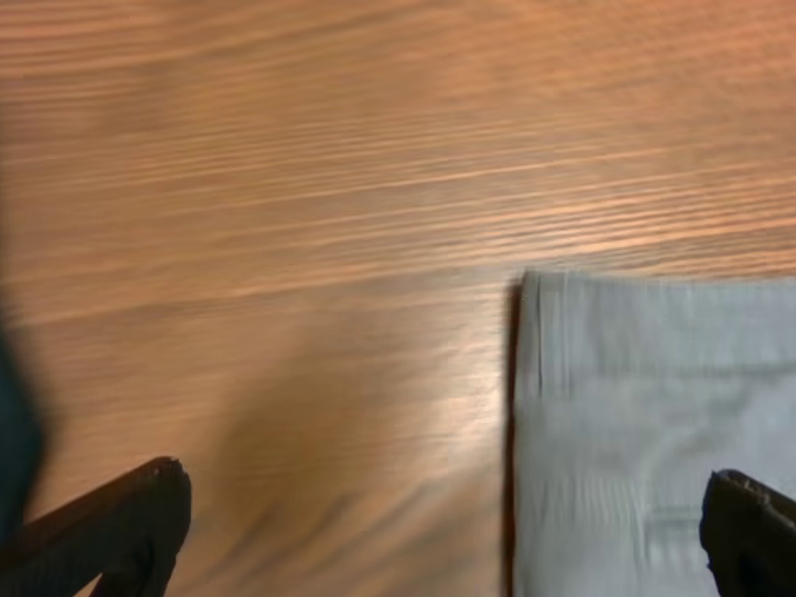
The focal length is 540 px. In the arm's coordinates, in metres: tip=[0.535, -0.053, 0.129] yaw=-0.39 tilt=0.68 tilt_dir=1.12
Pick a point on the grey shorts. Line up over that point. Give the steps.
Grey shorts: at (788, 380)
Where the gripper would land: (432, 451)
Error right in the image ≈ 0.158 m
Error up in the image ≈ 0.030 m
Image right, in the arm's axes = (cos(yaw), sin(yaw)) = (cos(-0.39), sin(-0.39)) = (0.925, -0.380)
Image up, in the arm's axes = (-sin(yaw), cos(yaw)) = (0.380, 0.925)
Move = error right × image right + error up × image up = 0.158 × (0.925, -0.380) + 0.030 × (0.380, 0.925) = (0.158, -0.032) m
Goal = tip + move = (0.535, -0.053) + (0.158, -0.032) = (0.693, -0.085) m
Length of the move = √(0.158² + (-0.032)²) = 0.161 m
Lined up to begin with (within 0.02 m)? 0.161 ≥ 0.02, so no
